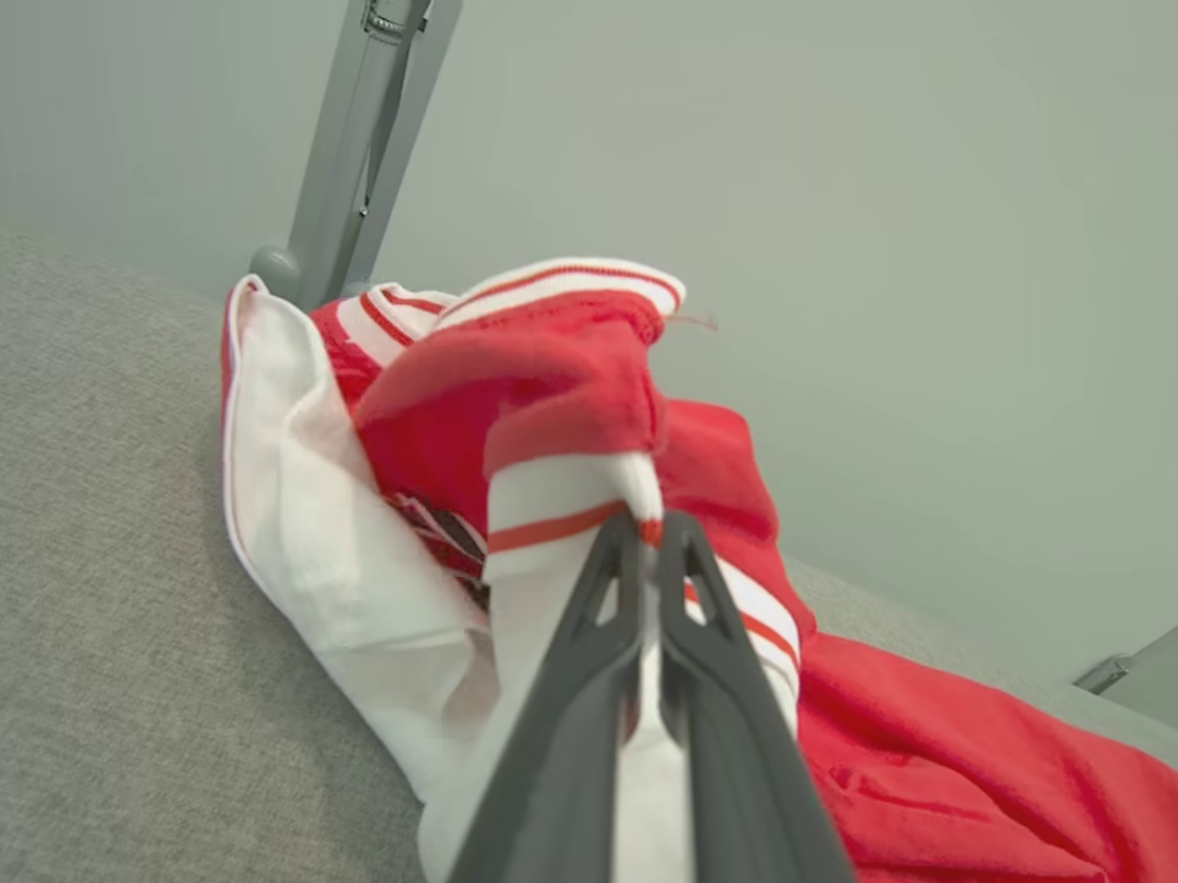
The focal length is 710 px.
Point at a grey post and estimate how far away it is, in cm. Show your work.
Pixel: (358, 143)
Edge pixels: (316, 130), (406, 164)
Span in the image = sqrt((406 - 316)**2 + (164 - 130)**2) = 96 px
Physical span ~ 6.3 cm
Distance from the camera = focal length * physical span / span in the image = 710 * 6.3 / 96 = 46.6 cm
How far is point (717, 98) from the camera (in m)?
0.47
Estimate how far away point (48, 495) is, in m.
0.17
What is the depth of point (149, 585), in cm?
17.0
